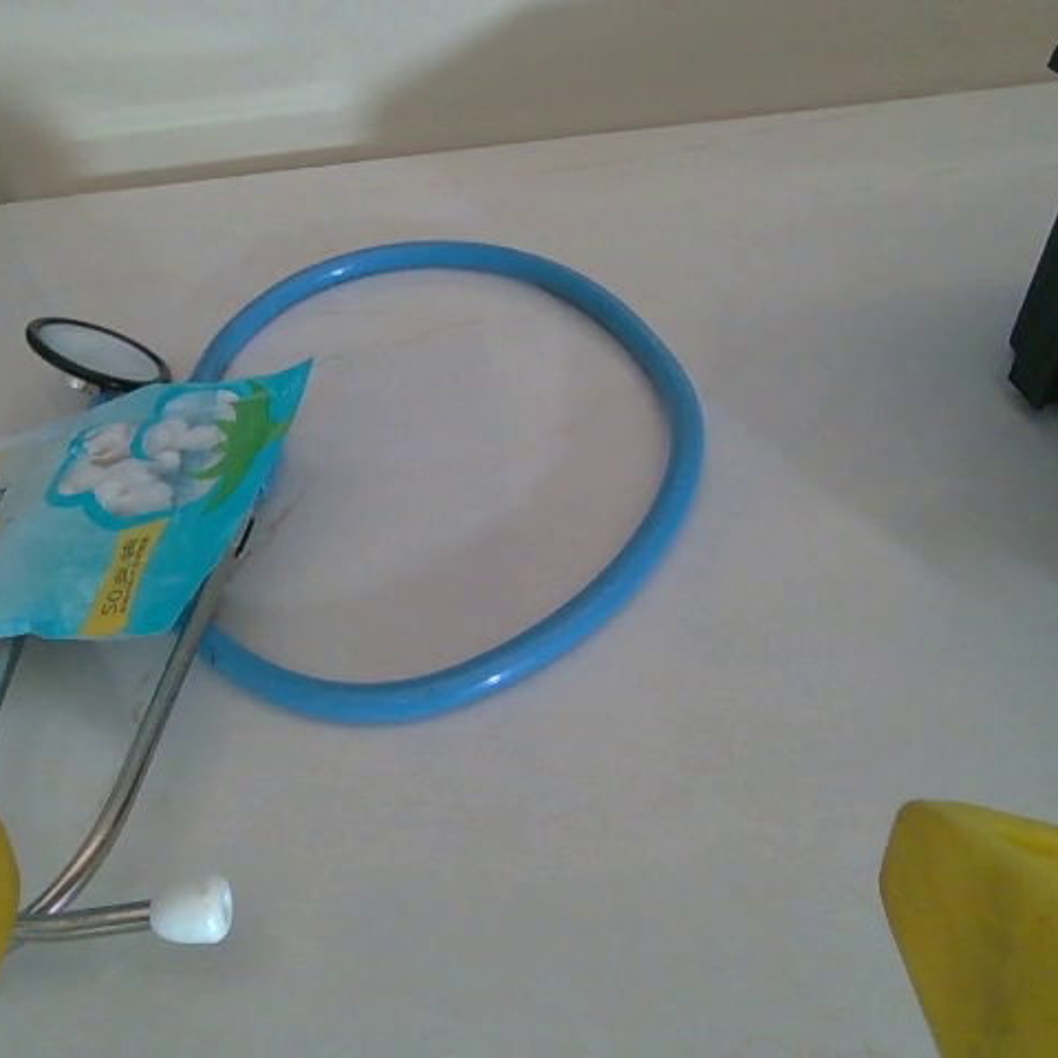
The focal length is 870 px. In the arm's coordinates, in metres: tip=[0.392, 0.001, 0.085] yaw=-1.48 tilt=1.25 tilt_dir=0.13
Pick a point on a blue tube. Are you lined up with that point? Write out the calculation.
Blue tube: at (426, 695)
Where the gripper would land if lowered straight down: (499, 1045)
Gap right in the image ≈ -0.012 m
Gap up in the image ≈ 0.067 m
Image right, in the arm's axes = (cos(yaw), sin(yaw)) = (cos(-1.48), sin(-1.48)) = (0.091, -0.996)
Image up, in the arm's axes = (-sin(yaw), cos(yaw)) = (0.996, 0.091)
Move = gap right × image right + gap up × image up = -0.012 × (0.091, -0.996) + 0.067 × (0.996, 0.091) = (0.066, 0.018) m
Target = tip + move = (0.392, 0.001) + (0.066, 0.018) = (0.458, 0.019) m
Length of the move = √(0.066² + 0.018²) = 0.068 m
Lined up (within 0.02 m)? 0.068 ≥ 0.02, so no
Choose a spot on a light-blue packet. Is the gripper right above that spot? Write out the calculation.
Light-blue packet: at (80, 527)
Where the gripper would land if lowered straight down: (499, 1045)
Gap right in the image ≈ -0.088 m
Gap up in the image ≈ 0.099 m
Image right, in the arm's axes = (cos(yaw), sin(yaw)) = (cos(-1.48), sin(-1.48)) = (0.091, -0.996)
Image up, in the arm's axes = (-sin(yaw), cos(yaw)) = (0.996, 0.091)
Move = gap right × image right + gap up × image up = -0.088 × (0.091, -0.996) + 0.099 × (0.996, 0.091) = (0.091, 0.097) m
Target = tip + move = (0.392, 0.001) + (0.091, 0.097) = (0.483, 0.098) m
Length of the move = √(0.091² + 0.097²) = 0.133 m
Lined up (within 0.02 m)? 0.133 ≥ 0.02, so no
